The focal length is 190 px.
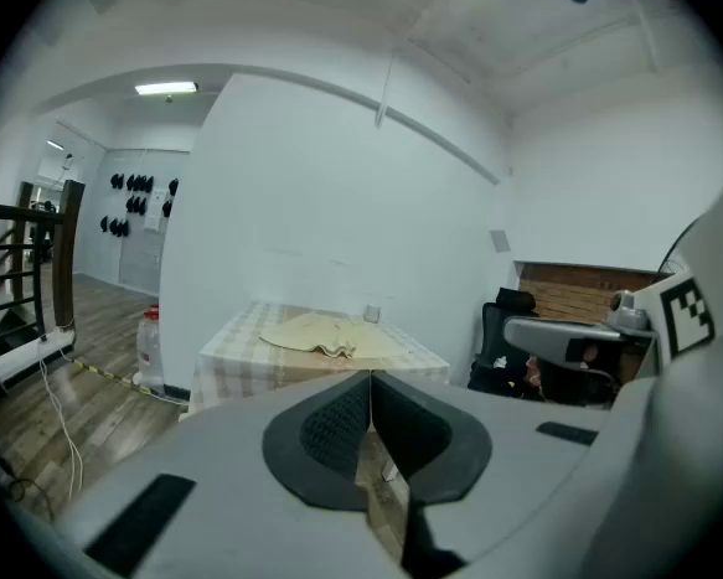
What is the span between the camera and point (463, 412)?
0.059m

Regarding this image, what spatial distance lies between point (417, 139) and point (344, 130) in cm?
52.6

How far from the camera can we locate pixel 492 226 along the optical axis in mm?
1398

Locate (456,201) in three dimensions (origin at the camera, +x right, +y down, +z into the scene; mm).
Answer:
(716, -658, 1224)

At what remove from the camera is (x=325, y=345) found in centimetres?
60.1

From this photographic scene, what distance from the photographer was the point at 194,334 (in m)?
0.823

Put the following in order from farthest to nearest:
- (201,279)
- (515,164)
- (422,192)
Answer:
1. (515,164)
2. (422,192)
3. (201,279)

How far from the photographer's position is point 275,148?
0.807 meters

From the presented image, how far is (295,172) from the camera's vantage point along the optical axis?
0.868 m

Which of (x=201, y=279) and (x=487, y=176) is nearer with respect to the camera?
(x=201, y=279)

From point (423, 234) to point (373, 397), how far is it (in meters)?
1.220

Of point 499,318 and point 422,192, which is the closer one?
point 422,192

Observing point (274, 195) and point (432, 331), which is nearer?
point (274, 195)

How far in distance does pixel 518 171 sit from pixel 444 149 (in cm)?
82.3

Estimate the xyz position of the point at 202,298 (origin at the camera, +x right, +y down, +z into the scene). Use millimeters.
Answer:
(-836, 53, 818)

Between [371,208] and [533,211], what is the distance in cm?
137.3

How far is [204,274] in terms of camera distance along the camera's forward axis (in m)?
0.805

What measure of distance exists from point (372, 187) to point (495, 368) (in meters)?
1.484

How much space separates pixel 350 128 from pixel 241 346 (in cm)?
124.5

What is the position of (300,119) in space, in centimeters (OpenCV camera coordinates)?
(-35.4, -96.9, 81.1)

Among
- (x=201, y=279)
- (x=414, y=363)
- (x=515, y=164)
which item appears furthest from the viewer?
(x=515, y=164)

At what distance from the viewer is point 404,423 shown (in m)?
0.075

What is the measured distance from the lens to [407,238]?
1137mm
